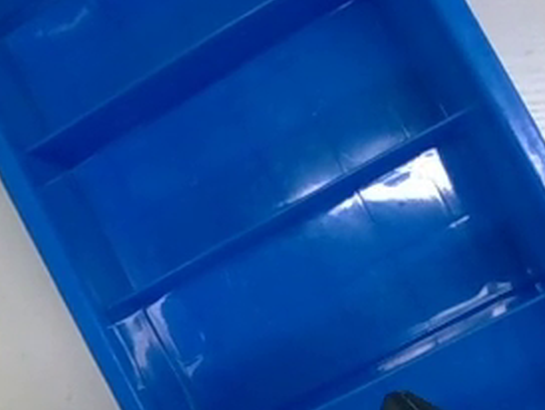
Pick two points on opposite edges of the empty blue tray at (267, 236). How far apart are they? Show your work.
True span ≈ 19.5 cm
Edge pixels: (82, 334), (524, 101)
Apparent span = √((524 − 82)² + (334 − 101)²) = 500 px
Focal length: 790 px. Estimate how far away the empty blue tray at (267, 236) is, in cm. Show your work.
Distance from the camera = focal length × true span / apparent span = 790 × 19.5 / 500 = 30.8 cm
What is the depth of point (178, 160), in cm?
40.2
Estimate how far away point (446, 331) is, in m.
0.379
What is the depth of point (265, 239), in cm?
39.4
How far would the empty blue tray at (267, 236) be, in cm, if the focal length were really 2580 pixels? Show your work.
Distance from the camera = focal length × true span / apparent span = 2580 × 19.5 / 500 = 100.6 cm
